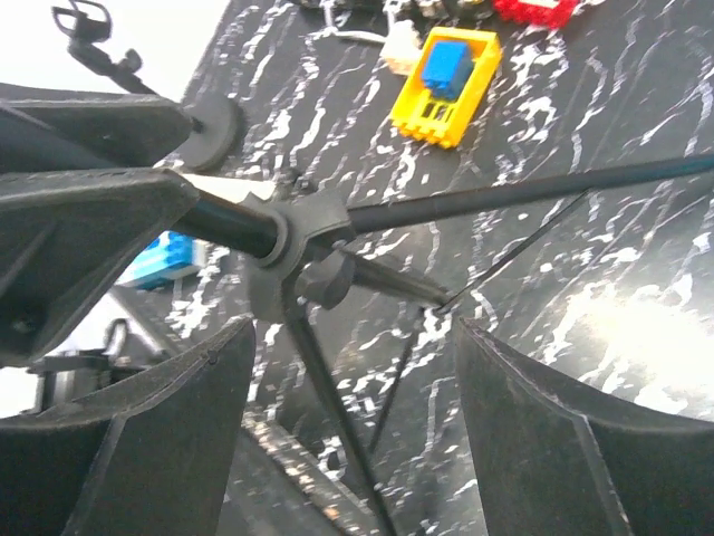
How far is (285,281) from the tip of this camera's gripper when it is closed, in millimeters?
50

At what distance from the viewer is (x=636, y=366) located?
306 millimetres

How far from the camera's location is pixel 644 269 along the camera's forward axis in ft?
1.04

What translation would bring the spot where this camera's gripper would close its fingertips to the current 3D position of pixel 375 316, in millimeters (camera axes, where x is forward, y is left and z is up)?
(271, -19, -22)

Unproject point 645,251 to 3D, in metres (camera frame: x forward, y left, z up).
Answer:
(0.318, -0.212, 0.015)

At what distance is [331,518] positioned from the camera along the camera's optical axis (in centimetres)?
39.9

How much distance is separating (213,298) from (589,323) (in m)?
0.41

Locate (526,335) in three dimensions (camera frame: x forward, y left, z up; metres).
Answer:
(0.348, -0.134, -0.050)

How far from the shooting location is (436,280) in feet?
1.30

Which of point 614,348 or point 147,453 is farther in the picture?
point 614,348

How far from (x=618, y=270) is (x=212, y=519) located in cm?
32.3

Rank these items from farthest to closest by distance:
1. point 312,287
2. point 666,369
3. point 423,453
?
1. point 423,453
2. point 666,369
3. point 312,287

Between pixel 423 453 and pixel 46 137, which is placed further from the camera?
pixel 423 453

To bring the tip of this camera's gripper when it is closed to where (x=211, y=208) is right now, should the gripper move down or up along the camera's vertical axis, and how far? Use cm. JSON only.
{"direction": "up", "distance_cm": 4.3}

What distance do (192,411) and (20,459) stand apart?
1.86 inches

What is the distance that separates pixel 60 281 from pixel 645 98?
0.41 metres

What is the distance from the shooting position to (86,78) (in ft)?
2.02

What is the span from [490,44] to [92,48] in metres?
0.41

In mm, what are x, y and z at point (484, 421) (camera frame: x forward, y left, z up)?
(114, -33, -39)

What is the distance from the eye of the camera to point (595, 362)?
31.9cm

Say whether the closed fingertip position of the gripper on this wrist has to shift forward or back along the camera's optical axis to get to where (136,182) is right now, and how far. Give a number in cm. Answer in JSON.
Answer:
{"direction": "back", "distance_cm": 3.5}

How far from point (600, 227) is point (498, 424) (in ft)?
0.95

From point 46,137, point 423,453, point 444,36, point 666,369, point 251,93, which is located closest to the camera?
point 46,137

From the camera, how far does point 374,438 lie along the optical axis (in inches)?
15.46

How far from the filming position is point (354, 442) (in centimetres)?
25.8

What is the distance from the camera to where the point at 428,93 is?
43.6 centimetres

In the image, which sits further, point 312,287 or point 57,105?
point 312,287
